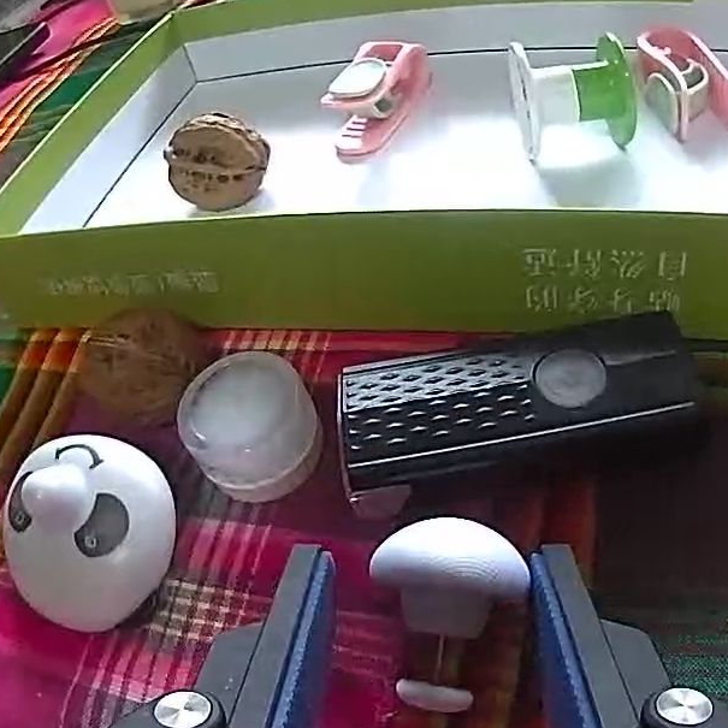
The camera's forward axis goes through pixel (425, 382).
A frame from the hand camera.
Question: Report x, y, z in cm for the green-and-white spool, relative to the camera, with axes x right, y down, z forward.
Answer: (4.2, -7.9, 19.1)

Question: I need the 3D location of the walnut in the camera's coordinate frame (x right, y down, z forward). What is it in cm?
Answer: (-6.1, -6.6, 20.5)

Question: Give three numbers, x, y, z, in cm: the position of the small white jar relative to the camera, with axes x right, y down, z forward.
Answer: (-3.4, 0.8, 14.2)

Question: so where's the pink clip relative to the camera? x, y, z please, in cm, axes x right, y down, z forward.
Answer: (-1.4, -9.0, 21.5)

